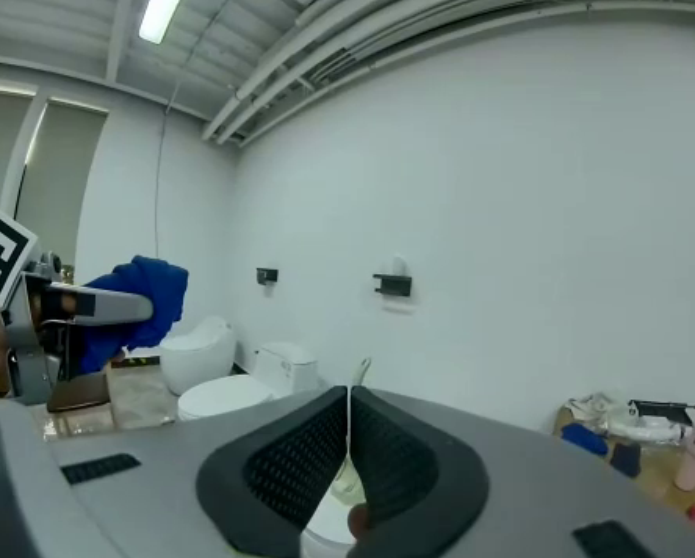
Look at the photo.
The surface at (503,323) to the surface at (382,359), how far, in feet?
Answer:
My estimate is 1.9 feet.
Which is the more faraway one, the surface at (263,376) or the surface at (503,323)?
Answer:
The surface at (263,376) is further.
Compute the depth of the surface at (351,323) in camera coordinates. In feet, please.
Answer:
The camera is 4.1 feet from the surface at (351,323).
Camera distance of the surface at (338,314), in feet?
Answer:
4.3 feet, roughly.
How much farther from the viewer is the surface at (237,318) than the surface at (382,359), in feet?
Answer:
Estimated 3.3 feet.
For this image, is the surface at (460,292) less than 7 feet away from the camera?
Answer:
yes
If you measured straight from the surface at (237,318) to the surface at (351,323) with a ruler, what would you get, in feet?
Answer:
Straight line: 4.6 feet.
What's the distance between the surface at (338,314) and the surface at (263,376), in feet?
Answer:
~1.8 feet
